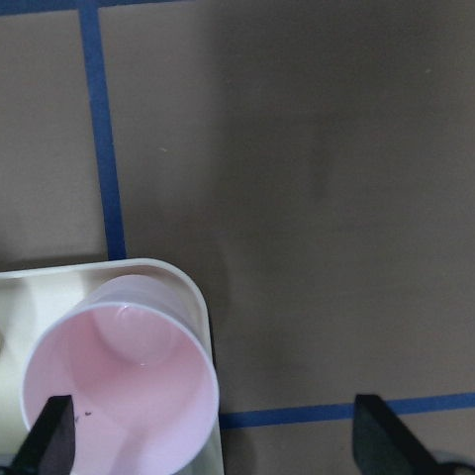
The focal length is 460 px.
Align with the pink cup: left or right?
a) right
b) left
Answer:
b
